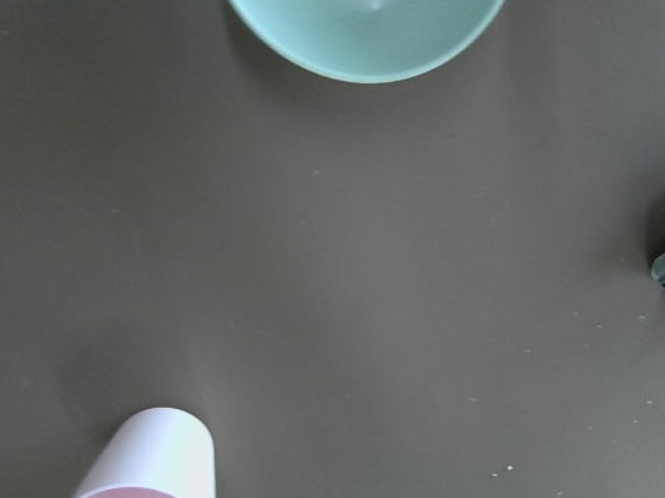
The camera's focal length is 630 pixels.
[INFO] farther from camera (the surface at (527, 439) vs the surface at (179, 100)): surface at (527, 439)
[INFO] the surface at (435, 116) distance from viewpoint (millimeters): 342
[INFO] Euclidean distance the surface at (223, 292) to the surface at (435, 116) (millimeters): 155
